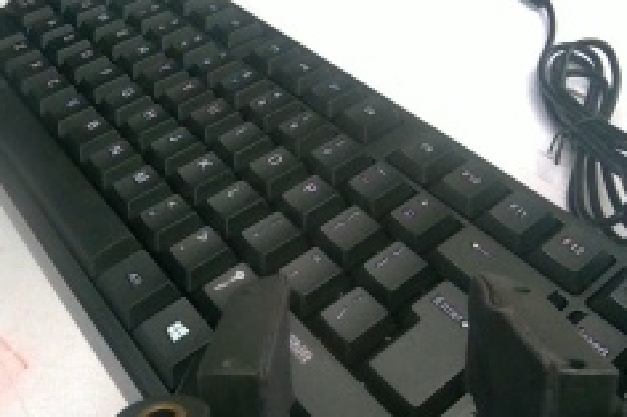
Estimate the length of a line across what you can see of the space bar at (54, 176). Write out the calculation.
Actual size ≈ 1.7 cm
Opposite edges: (33, 193), (73, 162)
Size in the image = √((73 − 33)² + (193 − 162)²) = 51 px
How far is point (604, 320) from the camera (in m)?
0.150
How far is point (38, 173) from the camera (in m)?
0.197
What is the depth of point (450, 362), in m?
0.141
